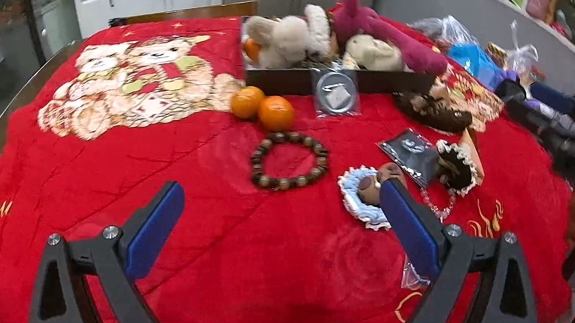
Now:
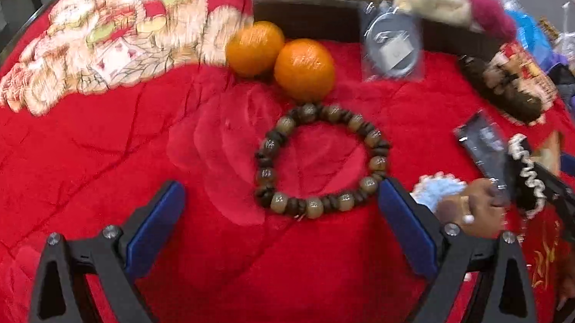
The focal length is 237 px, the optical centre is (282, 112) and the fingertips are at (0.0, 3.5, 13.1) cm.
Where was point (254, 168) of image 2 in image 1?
[250, 164]
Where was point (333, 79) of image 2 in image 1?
[294, 118]
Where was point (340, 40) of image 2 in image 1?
[301, 94]
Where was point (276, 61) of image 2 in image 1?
[259, 109]
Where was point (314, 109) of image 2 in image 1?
[282, 135]
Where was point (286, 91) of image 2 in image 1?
[266, 126]
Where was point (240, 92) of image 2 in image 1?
[239, 127]
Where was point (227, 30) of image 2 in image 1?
[228, 90]
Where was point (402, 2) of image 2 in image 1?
[348, 59]
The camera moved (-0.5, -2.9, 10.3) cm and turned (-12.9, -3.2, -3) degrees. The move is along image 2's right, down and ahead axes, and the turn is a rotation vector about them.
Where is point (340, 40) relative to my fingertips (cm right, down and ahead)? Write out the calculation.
Match in image 1: (301, 94)
Lens distortion: too large to triangulate
Estimated depth ≈ 19.1 cm
Right of the camera ≈ 4.9 cm
Down from the camera ≈ -6.2 cm
From the fingertips = (right, down, depth) − fingertips = (4.9, -6.2, 19.1) − (0.0, 3.5, 13.1) = (4.9, -9.7, 6.0) cm
Would closing now pinch that exact spot? no
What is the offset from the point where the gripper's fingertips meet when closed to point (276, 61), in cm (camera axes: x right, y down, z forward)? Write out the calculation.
Match in image 1: (259, 109)
Lens distortion: small
With the camera's turn undone = (259, 109) rotated by (12.9, 3.2, 3) degrees = (273, 54)
Disparity in y = 54 − 61 = -7 px, too small to triangulate
Estimated depth ≈ 14.1 cm
Right of the camera = (x − centre x) × depth ÷ focal length = (276 − 282) × 14.1 ÷ 237 = -0.4 cm
Down from the camera = (y − centre y) × depth ÷ focal length = (61 − 112) × 14.1 ÷ 237 = -3.0 cm
From the fingertips = (right, down, depth) − fingertips = (-0.4, -3.0, 14.1) − (0.0, 3.5, 13.1) = (-0.4, -6.5, 1.0) cm
Would closing now pinch that exact spot? no
